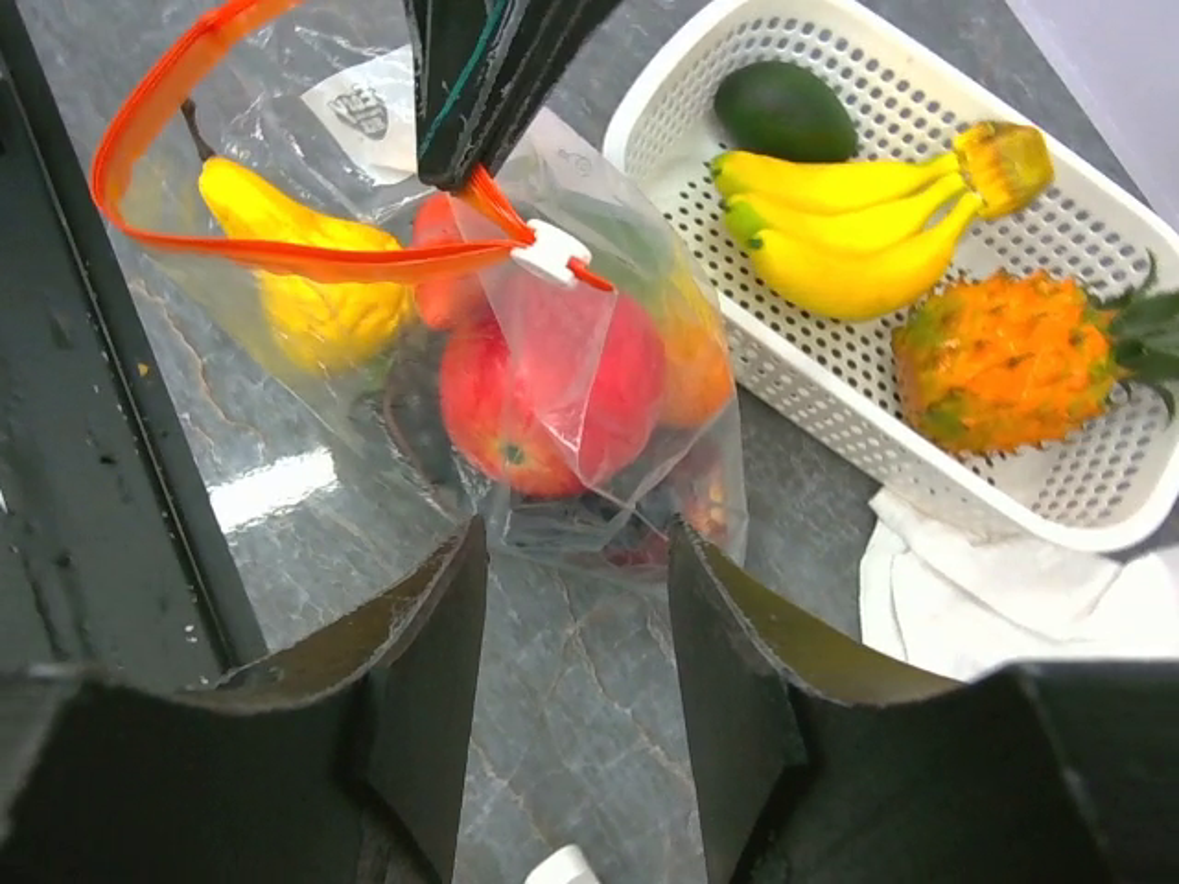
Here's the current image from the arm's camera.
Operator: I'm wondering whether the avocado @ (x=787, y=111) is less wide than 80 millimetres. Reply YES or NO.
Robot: YES
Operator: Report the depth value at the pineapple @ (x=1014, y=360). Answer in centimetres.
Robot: 35.9 centimetres, roughly.
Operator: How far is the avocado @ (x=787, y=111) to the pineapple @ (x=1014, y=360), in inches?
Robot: They're about 8.0 inches apart.
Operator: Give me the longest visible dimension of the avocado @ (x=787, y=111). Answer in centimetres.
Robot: Approximately 8.3 centimetres.
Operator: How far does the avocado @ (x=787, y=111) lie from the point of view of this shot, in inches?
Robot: Depth: 17.4 inches.
